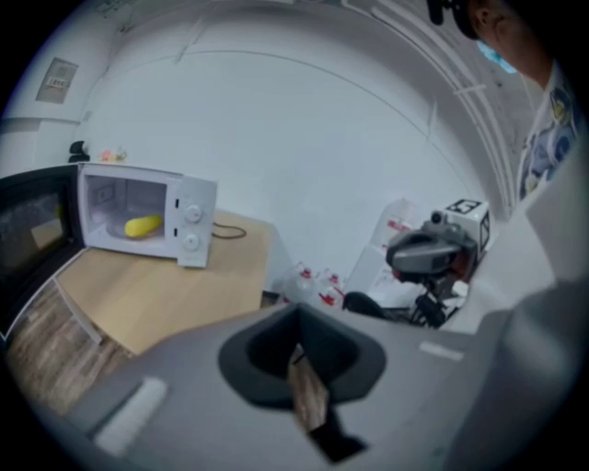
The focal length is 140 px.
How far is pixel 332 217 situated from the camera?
1120mm

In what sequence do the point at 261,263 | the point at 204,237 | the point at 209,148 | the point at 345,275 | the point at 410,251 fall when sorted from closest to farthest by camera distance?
the point at 410,251, the point at 204,237, the point at 261,263, the point at 209,148, the point at 345,275

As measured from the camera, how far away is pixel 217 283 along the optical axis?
334mm

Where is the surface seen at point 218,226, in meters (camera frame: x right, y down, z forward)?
(-0.406, -0.044, 0.674)

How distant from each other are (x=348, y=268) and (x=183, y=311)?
4.386 ft

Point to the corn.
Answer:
(143, 225)

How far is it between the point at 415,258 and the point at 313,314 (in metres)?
0.139

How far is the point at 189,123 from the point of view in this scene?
0.730m

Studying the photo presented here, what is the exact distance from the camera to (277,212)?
1041 millimetres

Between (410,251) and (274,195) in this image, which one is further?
(274,195)

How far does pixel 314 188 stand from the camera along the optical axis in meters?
1.024

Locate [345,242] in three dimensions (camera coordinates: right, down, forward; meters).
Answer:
(0.451, 0.066, 1.215)

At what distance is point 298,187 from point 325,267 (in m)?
0.755

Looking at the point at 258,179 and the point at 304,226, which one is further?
the point at 304,226

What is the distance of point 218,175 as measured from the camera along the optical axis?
89.2cm

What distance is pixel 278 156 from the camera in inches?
36.06

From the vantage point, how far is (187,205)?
0.271 metres

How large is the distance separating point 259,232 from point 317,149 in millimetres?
737
